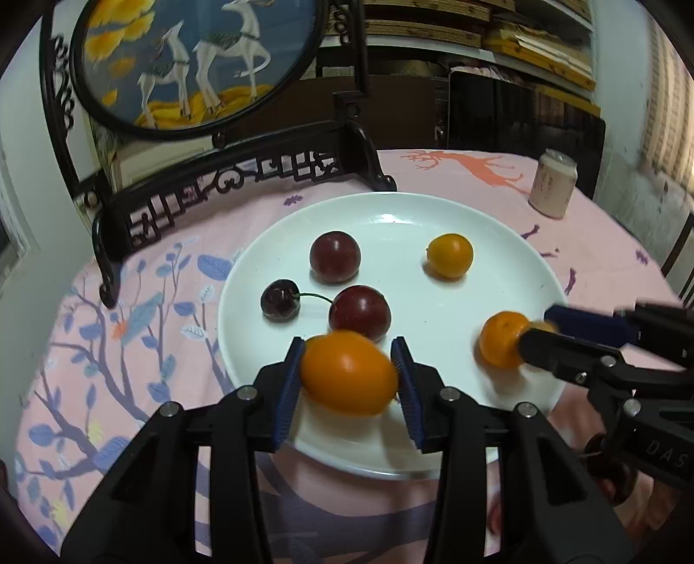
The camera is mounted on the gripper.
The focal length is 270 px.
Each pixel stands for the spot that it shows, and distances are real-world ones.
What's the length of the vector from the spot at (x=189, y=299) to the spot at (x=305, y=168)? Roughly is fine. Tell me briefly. They're about 23 cm apart.
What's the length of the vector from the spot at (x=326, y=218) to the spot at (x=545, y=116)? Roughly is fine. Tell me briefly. They're about 203 cm apart.
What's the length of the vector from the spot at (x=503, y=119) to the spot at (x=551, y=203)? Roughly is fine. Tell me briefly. They're about 205 cm apart.
